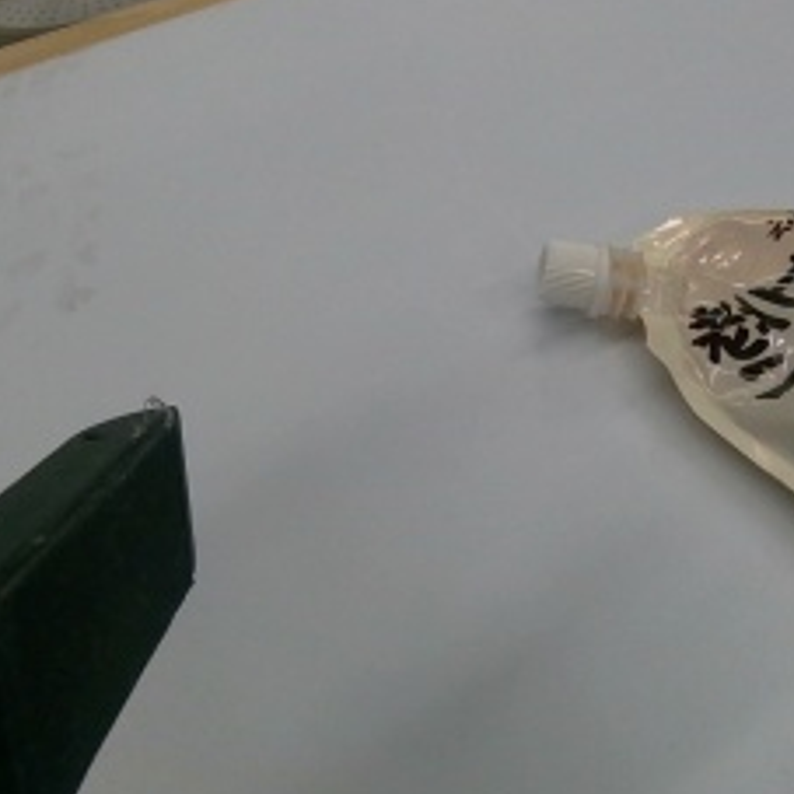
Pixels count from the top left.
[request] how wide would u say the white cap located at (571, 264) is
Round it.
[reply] about 0.02 metres
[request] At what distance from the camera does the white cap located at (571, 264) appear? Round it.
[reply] about 0.20 metres
